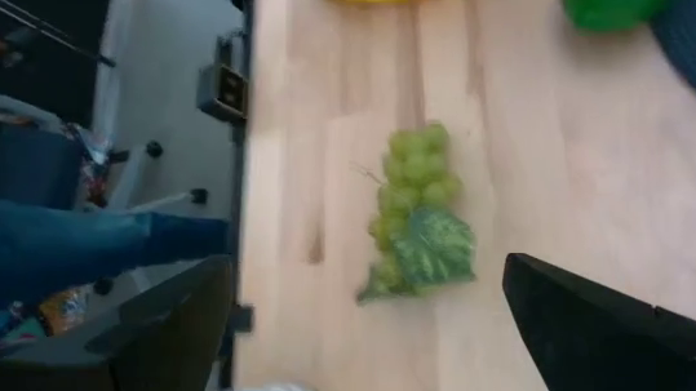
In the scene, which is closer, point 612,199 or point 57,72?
point 612,199

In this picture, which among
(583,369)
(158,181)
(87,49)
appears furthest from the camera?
(87,49)

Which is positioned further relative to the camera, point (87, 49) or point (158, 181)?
point (87, 49)

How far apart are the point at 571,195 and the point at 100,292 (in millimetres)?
1940

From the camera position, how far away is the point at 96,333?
62mm

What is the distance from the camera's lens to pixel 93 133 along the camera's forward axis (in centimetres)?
187.9

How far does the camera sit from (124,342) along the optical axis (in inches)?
2.35

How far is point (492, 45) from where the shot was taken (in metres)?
0.33

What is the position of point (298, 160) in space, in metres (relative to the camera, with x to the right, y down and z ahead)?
(-0.047, -0.033, 0.392)

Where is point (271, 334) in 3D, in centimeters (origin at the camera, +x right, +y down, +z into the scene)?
(-6.8, 12.3, 36.3)

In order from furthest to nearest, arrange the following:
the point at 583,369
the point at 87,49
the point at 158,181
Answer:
the point at 87,49 > the point at 158,181 > the point at 583,369

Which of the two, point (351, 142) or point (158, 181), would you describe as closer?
point (351, 142)

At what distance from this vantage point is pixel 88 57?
6.503 ft

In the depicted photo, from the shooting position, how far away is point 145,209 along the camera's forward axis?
1682 millimetres

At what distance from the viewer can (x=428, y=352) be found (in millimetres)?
301

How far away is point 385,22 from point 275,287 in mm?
260

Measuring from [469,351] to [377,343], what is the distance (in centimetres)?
6.8

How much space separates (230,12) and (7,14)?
917 millimetres

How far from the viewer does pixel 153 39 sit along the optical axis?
1.99m

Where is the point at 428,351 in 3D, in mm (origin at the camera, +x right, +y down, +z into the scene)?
(57, 112, 301)

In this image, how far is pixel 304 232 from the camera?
1.220 ft

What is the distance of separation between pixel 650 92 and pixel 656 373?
274 millimetres

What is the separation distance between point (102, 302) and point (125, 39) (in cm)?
133.5
